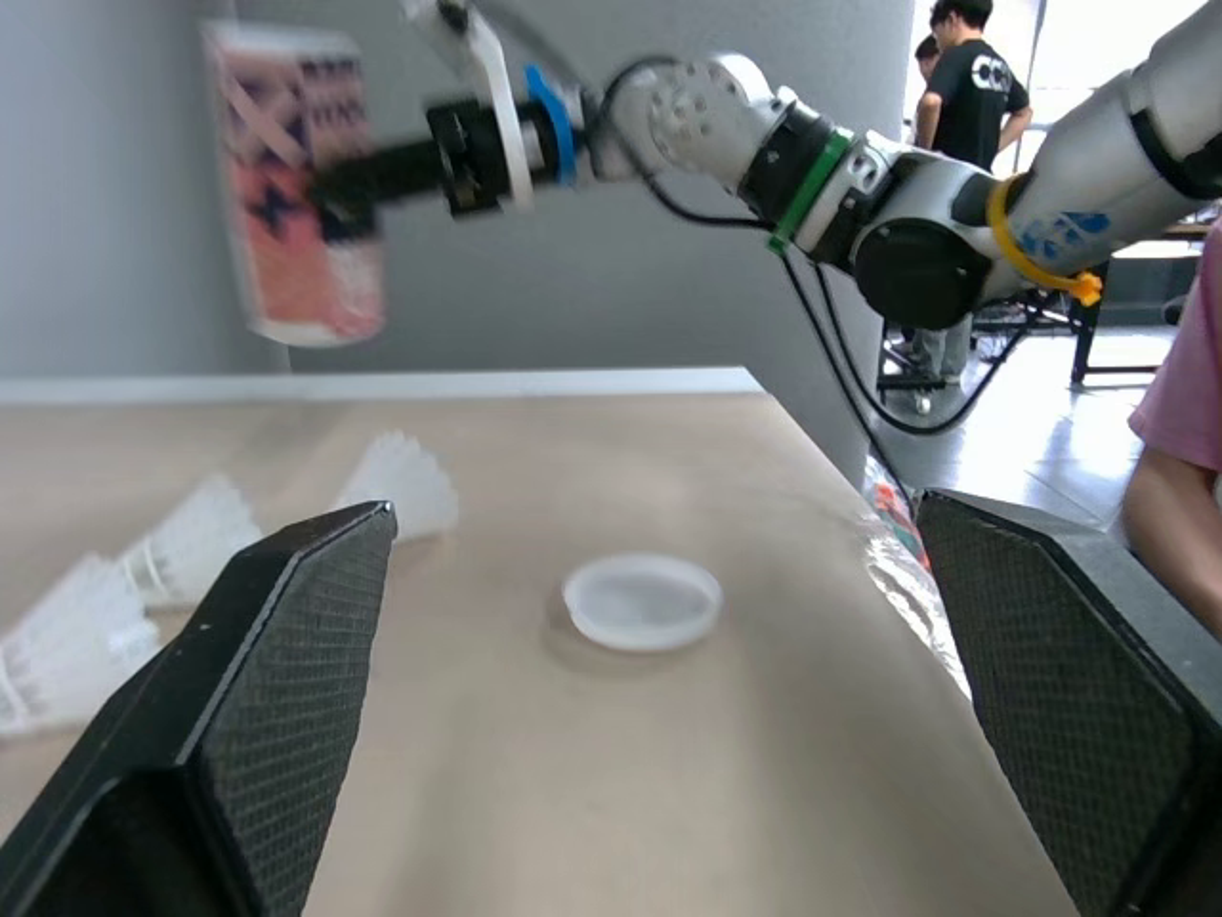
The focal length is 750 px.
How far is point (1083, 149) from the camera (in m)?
0.311
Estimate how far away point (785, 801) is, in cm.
23.0
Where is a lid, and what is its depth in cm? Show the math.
Pixel: (642, 598)
Opposite edges: (564, 602), (722, 602)
Apparent size = 722 - 564 = 158 px
True size ~ 7.1 cm
Distance from the camera = focal length * true size / apparent size = 750 * 7.1 / 158 = 33.7 cm
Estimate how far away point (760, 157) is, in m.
0.390
